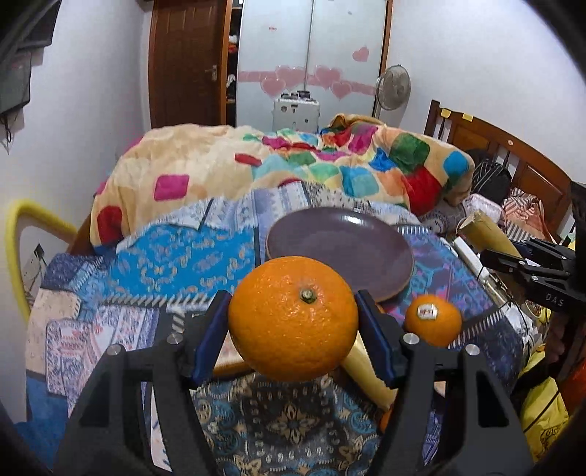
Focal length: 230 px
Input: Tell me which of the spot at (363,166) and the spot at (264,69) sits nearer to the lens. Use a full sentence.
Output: Looking at the spot at (363,166) and the spot at (264,69), what sits nearer the lens is the spot at (363,166).
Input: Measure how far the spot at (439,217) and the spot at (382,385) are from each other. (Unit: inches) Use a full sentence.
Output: As the crow flies, the spot at (439,217) to the spot at (382,385) is 28.1 inches.
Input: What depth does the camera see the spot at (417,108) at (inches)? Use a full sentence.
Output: The camera sees the spot at (417,108) at a depth of 57.8 inches.
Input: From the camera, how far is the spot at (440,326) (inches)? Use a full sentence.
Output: The distance from the camera to the spot at (440,326) is 6.2 inches.
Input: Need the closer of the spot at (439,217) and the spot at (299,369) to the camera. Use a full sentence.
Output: Looking at the spot at (439,217) and the spot at (299,369), the camera sits closer to the spot at (299,369).
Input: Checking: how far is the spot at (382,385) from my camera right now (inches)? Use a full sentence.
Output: The spot at (382,385) lies at roughly 5.0 inches from the camera.
